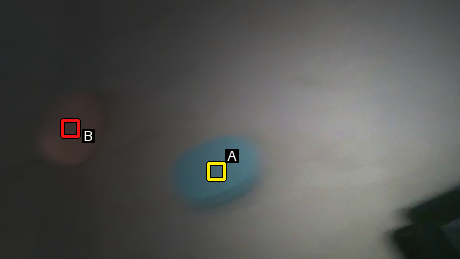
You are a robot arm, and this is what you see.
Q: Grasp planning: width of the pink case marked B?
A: 1.8 inches.
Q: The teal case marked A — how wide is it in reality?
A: 2.3 inches.
